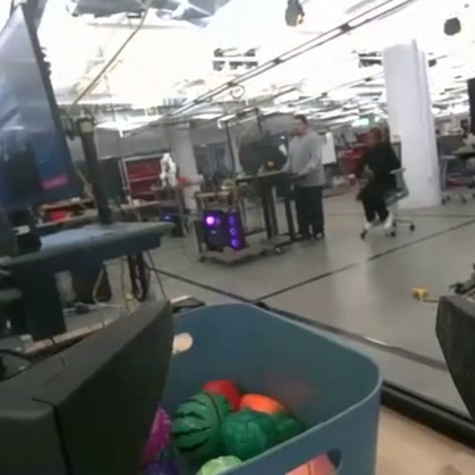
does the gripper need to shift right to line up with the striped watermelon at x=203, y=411 No.
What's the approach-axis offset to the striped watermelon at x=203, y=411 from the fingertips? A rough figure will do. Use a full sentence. For the fingertips to be even with the striped watermelon at x=203, y=411, the arm must advance 0.22 m.
